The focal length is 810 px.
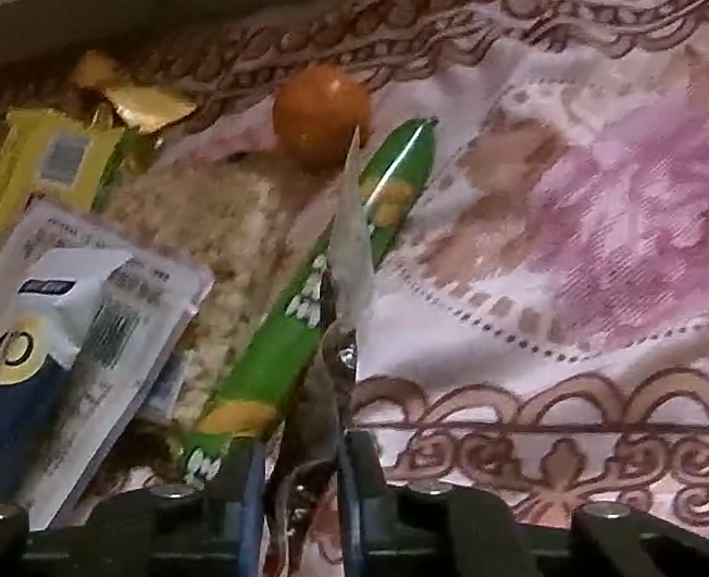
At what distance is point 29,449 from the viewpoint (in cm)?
20.9

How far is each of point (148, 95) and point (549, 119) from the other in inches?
6.54

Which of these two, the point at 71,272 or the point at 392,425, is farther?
the point at 71,272

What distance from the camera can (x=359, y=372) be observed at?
0.220m

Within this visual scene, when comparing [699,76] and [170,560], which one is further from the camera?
[699,76]

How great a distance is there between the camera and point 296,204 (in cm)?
27.0

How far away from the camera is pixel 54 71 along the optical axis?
0.404 m

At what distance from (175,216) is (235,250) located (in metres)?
0.034

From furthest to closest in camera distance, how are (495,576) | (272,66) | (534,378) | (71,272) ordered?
1. (272,66)
2. (71,272)
3. (534,378)
4. (495,576)

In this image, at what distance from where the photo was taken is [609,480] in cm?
18.0

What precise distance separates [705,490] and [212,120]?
241mm

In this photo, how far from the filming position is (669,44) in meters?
0.265

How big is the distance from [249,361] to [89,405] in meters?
0.046

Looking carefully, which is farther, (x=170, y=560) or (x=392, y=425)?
(x=392, y=425)

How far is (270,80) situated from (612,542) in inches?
10.68

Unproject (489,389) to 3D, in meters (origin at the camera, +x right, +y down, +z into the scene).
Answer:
(0.035, 0.026, 0.208)

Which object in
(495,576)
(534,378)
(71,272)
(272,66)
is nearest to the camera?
(495,576)

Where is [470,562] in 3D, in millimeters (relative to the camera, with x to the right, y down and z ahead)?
(12, 29, 82)

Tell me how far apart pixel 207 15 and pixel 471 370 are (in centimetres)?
20.0

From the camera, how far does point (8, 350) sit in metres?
0.210

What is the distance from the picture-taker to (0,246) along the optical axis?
26.8cm

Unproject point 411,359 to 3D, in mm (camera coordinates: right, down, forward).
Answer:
(16, 19, 221)

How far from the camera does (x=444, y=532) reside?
94mm
